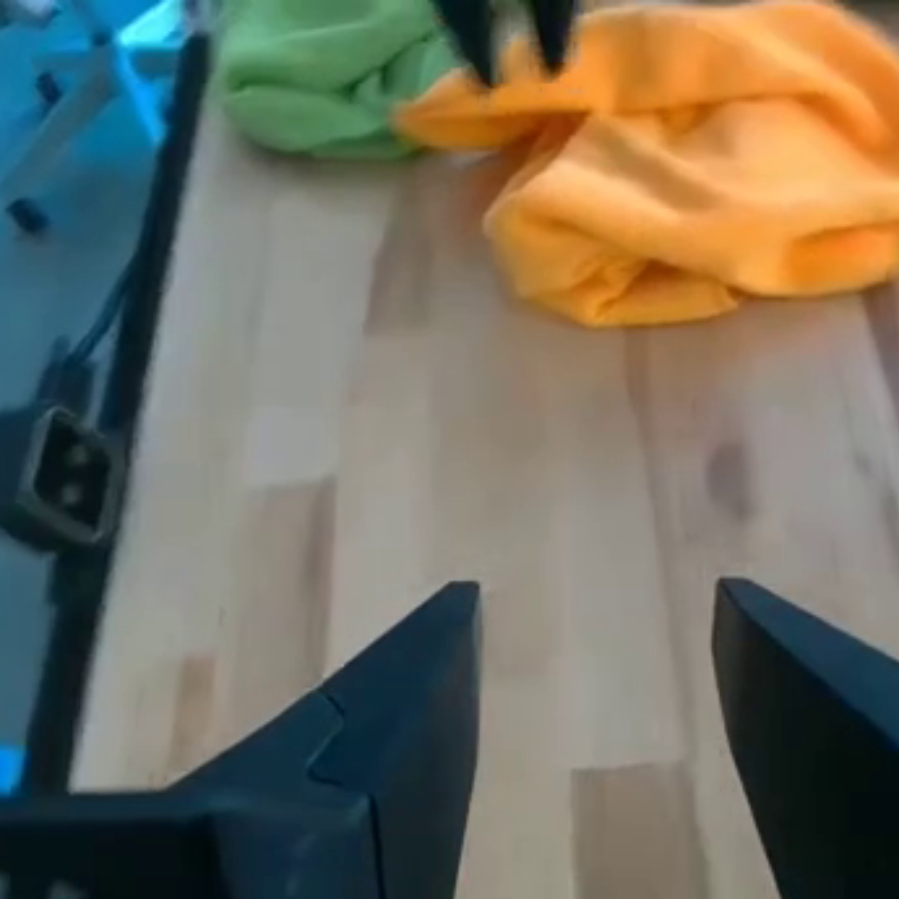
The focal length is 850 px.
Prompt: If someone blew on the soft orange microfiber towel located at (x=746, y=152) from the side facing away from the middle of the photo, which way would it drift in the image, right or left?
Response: left

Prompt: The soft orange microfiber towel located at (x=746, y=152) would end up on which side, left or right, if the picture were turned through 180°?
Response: left

